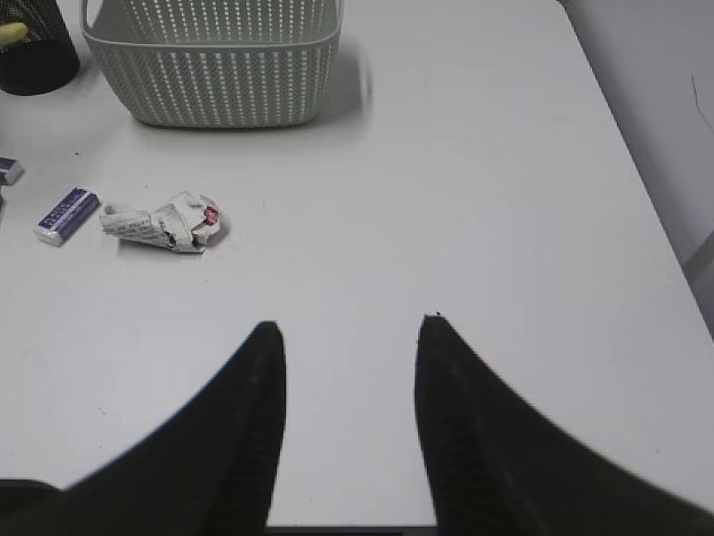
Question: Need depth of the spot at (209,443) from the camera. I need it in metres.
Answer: It's 0.075 m away.

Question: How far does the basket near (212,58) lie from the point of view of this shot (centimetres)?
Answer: Roughly 42.3 cm.

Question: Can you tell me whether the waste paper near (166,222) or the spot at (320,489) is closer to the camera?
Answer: The spot at (320,489) is closer.

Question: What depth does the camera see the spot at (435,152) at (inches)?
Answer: It's about 19.4 in away.

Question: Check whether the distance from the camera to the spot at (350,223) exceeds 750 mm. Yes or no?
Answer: no

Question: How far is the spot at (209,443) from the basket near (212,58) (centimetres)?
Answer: That's roughly 40.4 cm.

